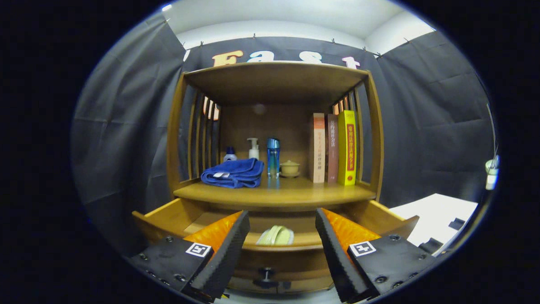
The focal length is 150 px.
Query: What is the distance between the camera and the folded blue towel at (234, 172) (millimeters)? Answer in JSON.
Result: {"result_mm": 444}
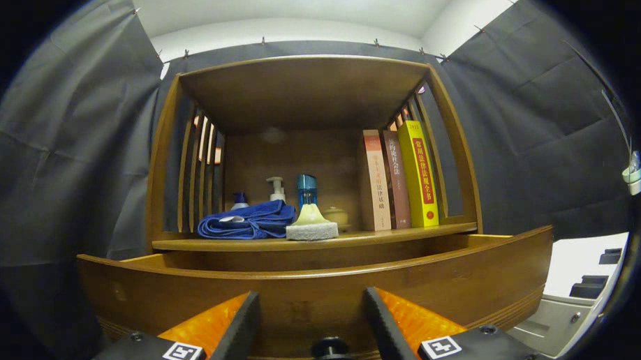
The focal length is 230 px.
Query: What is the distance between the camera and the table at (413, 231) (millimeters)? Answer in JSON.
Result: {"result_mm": 342}
